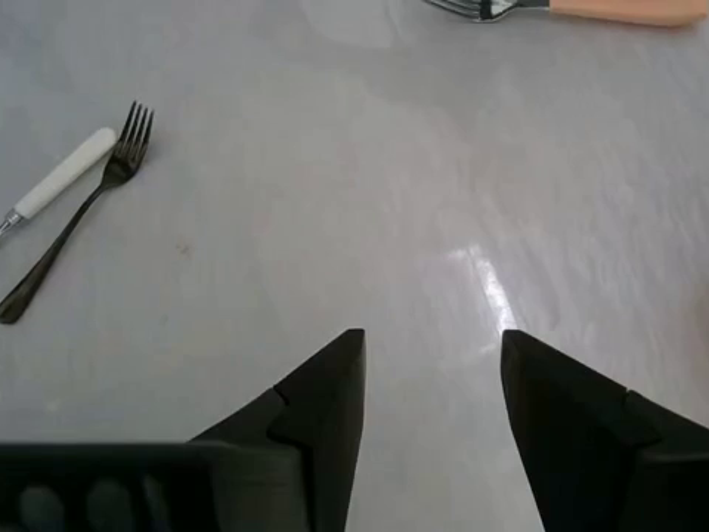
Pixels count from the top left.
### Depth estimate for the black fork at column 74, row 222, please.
Approximately 34.7 centimetres.

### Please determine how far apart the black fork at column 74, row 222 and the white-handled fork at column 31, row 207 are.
Approximately 3.2 centimetres.

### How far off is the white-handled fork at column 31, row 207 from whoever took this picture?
Approximately 34.9 centimetres.

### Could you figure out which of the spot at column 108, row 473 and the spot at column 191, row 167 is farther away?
The spot at column 191, row 167.

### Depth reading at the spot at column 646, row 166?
Approximately 31.4 centimetres.

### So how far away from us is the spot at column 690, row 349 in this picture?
Approximately 28.3 centimetres.

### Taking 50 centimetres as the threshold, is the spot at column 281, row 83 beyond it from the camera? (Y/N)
N.

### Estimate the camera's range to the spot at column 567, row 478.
Approximately 7.5 centimetres.

